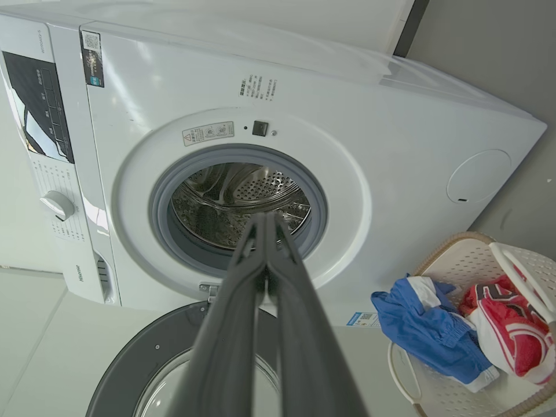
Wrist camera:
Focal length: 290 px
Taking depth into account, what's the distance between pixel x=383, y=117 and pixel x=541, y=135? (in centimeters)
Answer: approx 28.3 cm
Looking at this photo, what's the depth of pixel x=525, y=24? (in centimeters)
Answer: Its depth is about 55.0 cm.
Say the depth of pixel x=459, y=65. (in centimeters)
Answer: Looks like 71.1 cm.
